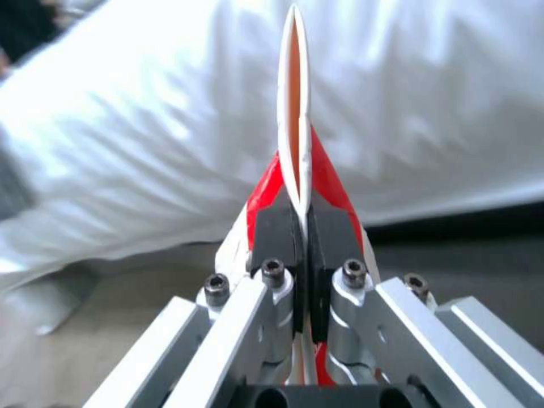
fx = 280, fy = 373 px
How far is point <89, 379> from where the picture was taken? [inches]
28.0in

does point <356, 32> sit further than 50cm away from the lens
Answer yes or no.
no

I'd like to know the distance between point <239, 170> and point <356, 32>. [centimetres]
19.8cm

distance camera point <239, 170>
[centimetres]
38.6cm

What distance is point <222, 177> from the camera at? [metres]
0.401m

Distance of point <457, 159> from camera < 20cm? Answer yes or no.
no

